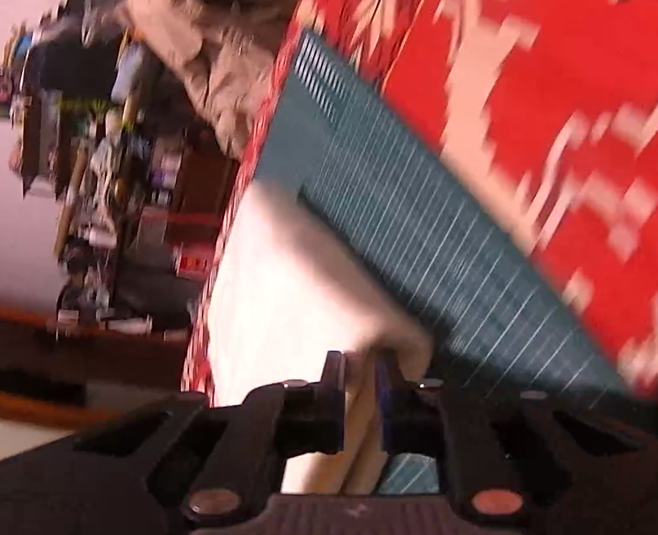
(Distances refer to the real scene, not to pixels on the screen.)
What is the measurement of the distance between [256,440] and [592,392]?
9.4cm

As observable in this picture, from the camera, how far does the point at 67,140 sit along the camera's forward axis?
1962 millimetres

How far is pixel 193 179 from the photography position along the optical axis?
1933mm

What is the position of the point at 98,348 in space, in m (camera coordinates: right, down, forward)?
(-1.361, 0.482, 2.590)

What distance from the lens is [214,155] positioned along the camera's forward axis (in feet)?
6.164

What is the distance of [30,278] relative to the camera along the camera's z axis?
2.509 meters

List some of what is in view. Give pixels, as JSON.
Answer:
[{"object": "mat", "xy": [428, 233]}, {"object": "brown jacket", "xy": [221, 32]}, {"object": "cloth", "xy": [298, 298]}]

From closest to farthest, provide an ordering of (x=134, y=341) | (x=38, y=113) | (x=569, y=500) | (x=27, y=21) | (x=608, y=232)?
(x=569, y=500)
(x=608, y=232)
(x=27, y=21)
(x=38, y=113)
(x=134, y=341)

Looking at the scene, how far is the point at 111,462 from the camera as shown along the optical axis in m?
0.065

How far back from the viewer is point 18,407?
1740 millimetres

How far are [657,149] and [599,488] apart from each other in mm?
95

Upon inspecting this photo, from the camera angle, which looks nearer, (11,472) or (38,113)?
(11,472)

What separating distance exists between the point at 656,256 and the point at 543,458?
69 mm

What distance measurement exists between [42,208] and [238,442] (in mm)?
2672

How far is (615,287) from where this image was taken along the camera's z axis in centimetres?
11.4

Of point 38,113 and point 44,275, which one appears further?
point 44,275

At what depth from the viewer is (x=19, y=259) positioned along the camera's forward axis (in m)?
2.419

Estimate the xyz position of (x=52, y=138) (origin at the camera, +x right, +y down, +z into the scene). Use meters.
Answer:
(-1.342, -0.600, 1.983)
